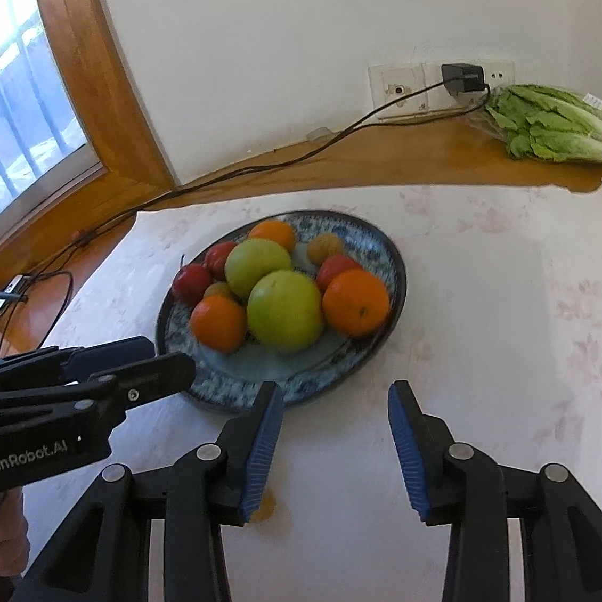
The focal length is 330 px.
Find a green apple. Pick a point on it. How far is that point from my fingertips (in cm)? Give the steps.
Where the fingertips would meet: pixel (340, 396), depth ≈ 12.9 cm
Green apple: pixel (284, 304), depth ≈ 16.8 cm
Ahead = object depth − fingertip depth = 16.8 − 12.9 = 3.9 cm
Right of the fingertips ≈ -2.8 cm
Down from the fingertips ≈ -3.7 cm
Distance = √(ahead² + right² + down²) = √(3.9² + (-2.8)² + (-3.7)²) = 6.1 cm
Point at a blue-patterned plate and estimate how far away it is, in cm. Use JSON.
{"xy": [228, 381], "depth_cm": 18.5}
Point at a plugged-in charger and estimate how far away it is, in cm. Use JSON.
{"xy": [462, 79], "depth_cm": 35.6}
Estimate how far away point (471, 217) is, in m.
0.253
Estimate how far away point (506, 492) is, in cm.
6.5
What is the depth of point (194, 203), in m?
0.399
